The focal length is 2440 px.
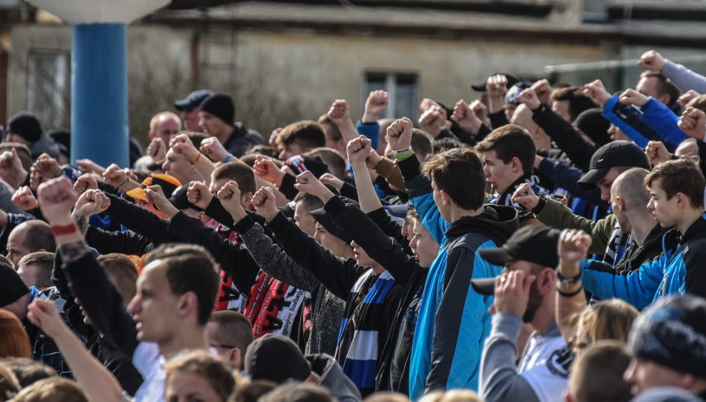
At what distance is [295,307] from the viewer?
14406 millimetres

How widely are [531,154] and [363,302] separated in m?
2.15

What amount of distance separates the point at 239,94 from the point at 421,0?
14.6 ft

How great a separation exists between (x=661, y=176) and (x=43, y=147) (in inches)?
546

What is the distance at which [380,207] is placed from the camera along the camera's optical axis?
44.8ft

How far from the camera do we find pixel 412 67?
4875 centimetres

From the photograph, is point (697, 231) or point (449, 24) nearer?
point (697, 231)

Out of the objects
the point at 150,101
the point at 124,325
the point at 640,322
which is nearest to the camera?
the point at 640,322

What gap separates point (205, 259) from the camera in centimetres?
928

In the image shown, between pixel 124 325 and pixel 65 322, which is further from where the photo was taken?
pixel 65 322

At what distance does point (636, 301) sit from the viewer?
460 inches

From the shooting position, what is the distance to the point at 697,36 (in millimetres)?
48594

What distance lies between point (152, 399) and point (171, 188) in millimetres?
8766

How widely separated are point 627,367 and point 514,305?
1.23m

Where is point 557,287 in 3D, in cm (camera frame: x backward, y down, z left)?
(-879, 31, -73)

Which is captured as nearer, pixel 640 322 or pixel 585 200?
pixel 640 322

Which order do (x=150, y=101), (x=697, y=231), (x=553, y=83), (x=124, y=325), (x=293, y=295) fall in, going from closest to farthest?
(x=124, y=325) < (x=697, y=231) < (x=293, y=295) < (x=553, y=83) < (x=150, y=101)

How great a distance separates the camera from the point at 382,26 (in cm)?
4875

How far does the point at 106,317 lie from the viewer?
9555mm

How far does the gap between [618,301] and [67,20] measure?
45.0ft

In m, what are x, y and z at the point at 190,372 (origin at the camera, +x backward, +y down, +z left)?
(-7.97, 0.56, 0.53)

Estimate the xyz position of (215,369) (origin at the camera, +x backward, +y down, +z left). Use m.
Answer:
(-8.05, 0.55, 0.45)

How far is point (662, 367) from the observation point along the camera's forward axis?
6.77 m
